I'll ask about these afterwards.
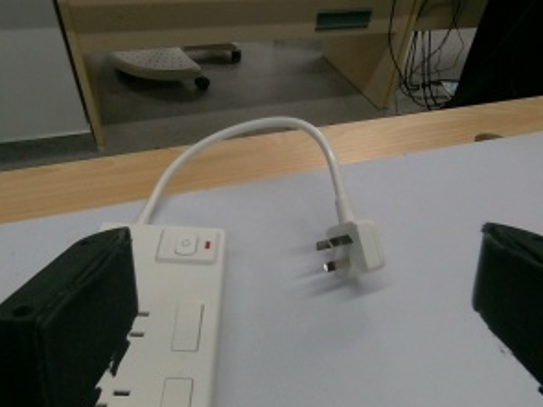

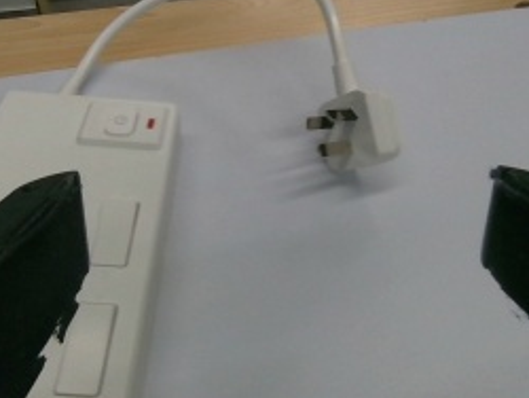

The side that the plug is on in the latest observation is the right.
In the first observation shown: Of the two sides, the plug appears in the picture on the right.
